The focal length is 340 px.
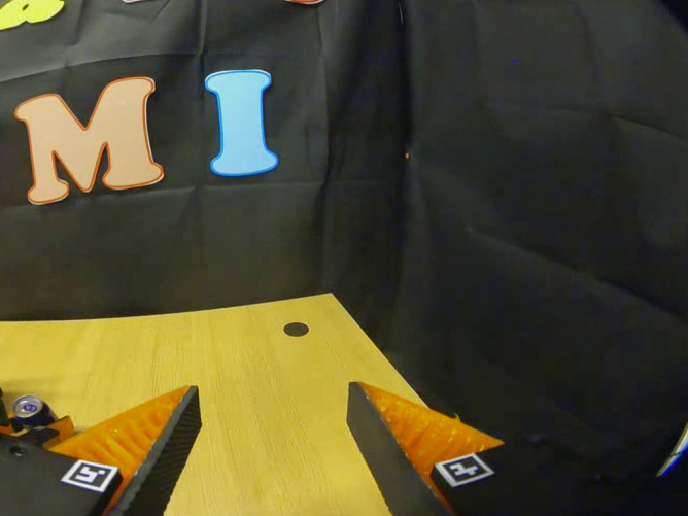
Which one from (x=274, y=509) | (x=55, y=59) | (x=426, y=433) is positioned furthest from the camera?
(x=55, y=59)

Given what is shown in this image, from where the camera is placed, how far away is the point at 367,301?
3.020ft

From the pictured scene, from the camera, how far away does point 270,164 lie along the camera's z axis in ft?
2.483

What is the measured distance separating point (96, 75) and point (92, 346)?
2.253 feet

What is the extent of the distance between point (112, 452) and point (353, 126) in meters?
0.818

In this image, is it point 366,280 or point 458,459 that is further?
point 366,280

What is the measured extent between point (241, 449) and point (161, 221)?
0.593 metres

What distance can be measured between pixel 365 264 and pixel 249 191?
13.99 inches

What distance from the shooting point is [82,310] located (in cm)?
65.7

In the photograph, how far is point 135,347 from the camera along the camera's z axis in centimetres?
49.8

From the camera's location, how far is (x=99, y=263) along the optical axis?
2.127 ft

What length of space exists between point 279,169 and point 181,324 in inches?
18.04

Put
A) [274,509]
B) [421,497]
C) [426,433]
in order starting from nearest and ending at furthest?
[421,497], [426,433], [274,509]

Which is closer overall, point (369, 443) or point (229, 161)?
point (369, 443)

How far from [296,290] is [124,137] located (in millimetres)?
622

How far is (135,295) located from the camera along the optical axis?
71.4 cm

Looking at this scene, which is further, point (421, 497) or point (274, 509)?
point (274, 509)

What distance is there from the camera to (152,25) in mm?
525

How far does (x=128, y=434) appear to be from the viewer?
0.082m

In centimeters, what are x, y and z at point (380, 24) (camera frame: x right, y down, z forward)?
(13.0, -62.2, 62.7)

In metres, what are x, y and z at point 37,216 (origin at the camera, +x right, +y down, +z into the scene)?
(-0.696, -0.124, 0.542)

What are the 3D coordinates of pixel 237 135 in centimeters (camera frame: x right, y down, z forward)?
(-22.9, -32.3, 70.2)

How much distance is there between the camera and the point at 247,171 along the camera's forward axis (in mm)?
740
